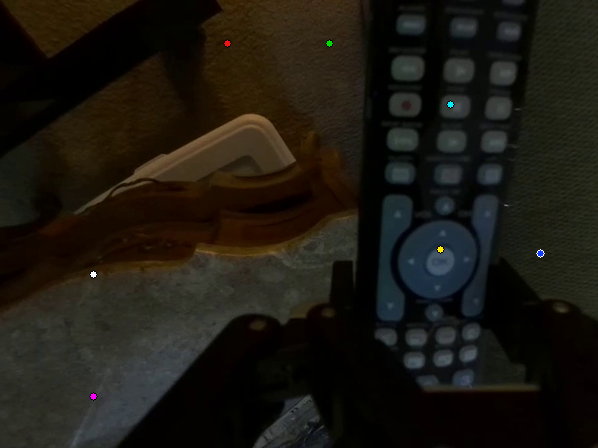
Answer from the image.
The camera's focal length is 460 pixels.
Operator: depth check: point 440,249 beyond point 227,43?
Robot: No.
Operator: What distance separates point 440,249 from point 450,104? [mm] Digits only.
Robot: 45
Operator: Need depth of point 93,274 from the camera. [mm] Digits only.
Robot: 385
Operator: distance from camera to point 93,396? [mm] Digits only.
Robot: 417
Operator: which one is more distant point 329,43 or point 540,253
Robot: point 329,43
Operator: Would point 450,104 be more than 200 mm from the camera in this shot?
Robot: No.
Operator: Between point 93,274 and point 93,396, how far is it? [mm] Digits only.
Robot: 116
